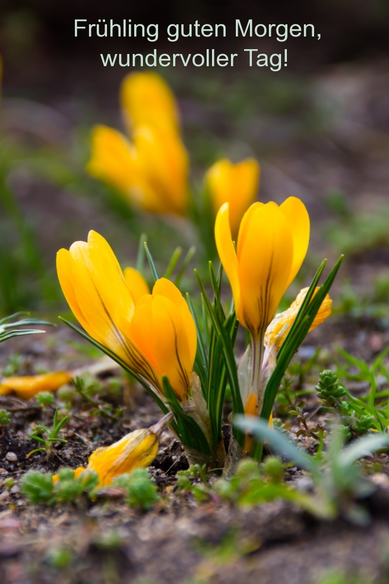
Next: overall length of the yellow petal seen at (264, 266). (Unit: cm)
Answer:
approximately 4.1 cm
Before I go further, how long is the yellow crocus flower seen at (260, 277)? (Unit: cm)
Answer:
approximately 7.6 cm
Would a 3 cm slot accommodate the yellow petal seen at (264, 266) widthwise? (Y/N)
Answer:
Y
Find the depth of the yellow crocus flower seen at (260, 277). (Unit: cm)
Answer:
approximately 29.3 cm
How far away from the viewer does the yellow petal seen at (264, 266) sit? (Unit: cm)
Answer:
approximately 29.1 cm
